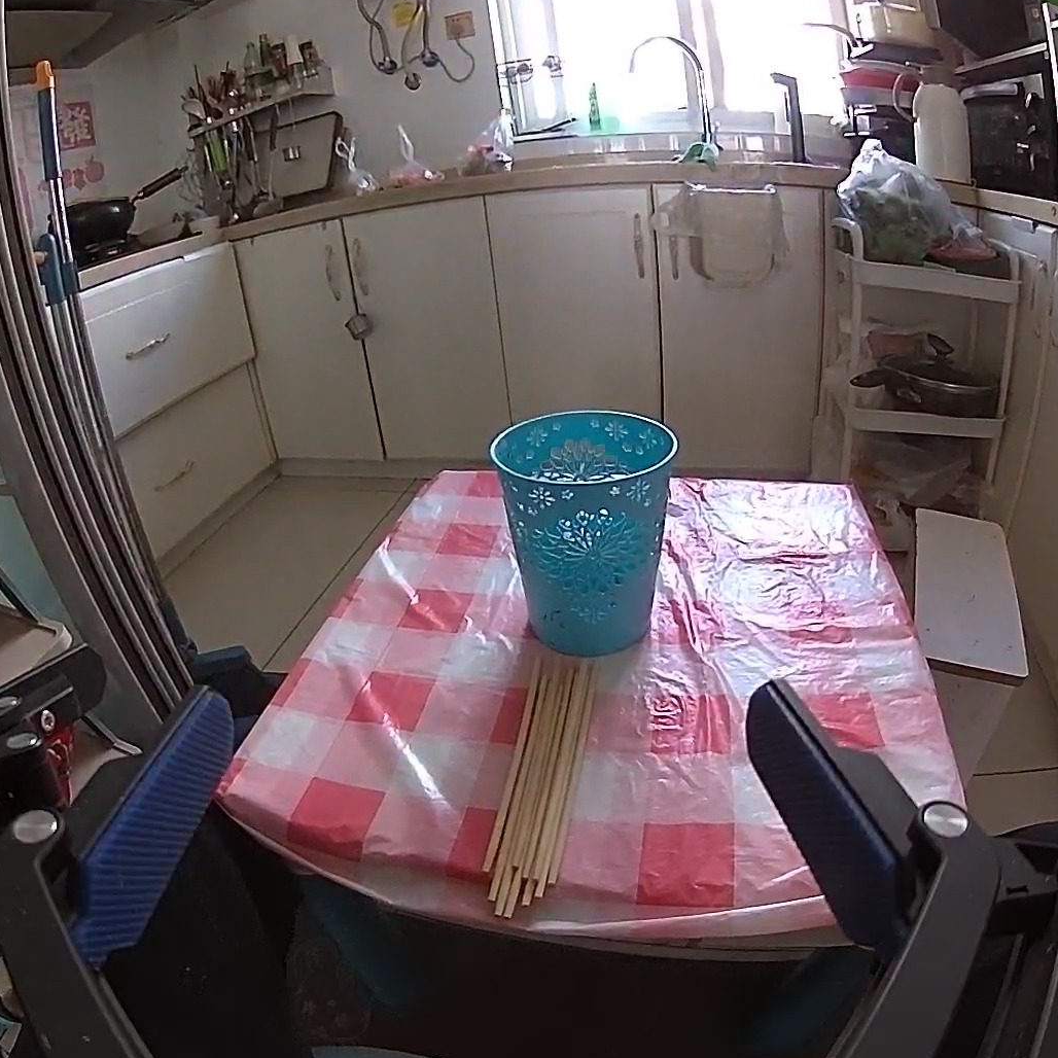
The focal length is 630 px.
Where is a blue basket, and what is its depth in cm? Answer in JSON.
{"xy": [578, 595], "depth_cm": 44.4}
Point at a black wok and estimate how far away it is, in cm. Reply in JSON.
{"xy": [92, 222], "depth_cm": 127.9}
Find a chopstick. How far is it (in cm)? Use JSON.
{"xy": [532, 822], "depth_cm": 34.6}
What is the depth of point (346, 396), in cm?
163.6
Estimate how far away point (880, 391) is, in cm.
101.6
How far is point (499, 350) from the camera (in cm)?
144.7
